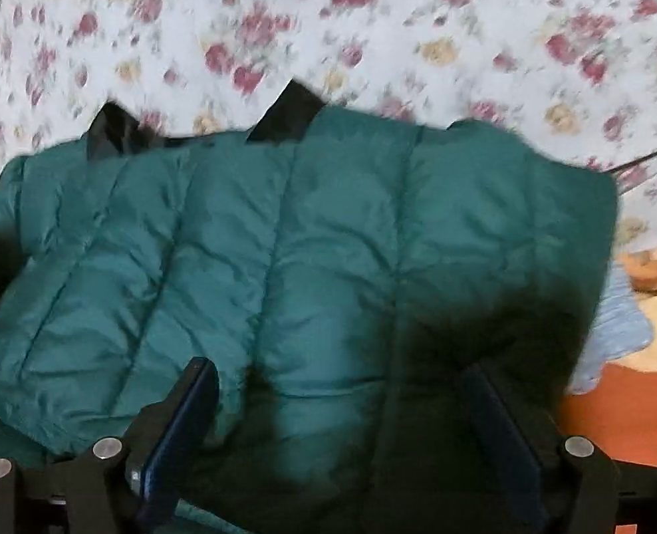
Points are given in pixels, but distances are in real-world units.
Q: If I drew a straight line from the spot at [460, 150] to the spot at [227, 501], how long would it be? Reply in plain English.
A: The actual distance between the spot at [460, 150] and the spot at [227, 501] is close to 169 millimetres.
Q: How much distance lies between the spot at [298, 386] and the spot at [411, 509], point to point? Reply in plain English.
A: The distance of the spot at [298, 386] from the spot at [411, 509] is about 56 millimetres.
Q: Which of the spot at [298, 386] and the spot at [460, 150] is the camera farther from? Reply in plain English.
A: In this photo, of the spot at [298, 386] and the spot at [460, 150], the more distant one is the spot at [460, 150].
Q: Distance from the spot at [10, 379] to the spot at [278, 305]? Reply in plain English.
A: The spot at [278, 305] and the spot at [10, 379] are 123 millimetres apart.
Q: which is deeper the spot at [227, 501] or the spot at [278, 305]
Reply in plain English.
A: Of the spot at [227, 501] and the spot at [278, 305], the camera is farther from the spot at [278, 305].
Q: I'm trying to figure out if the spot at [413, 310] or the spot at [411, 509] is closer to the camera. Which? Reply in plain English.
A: Comparing the spot at [413, 310] with the spot at [411, 509], the nearer to the camera is the spot at [411, 509].
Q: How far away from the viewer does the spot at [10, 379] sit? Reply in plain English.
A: In this image, the depth of the spot at [10, 379] is roughly 131 millimetres.
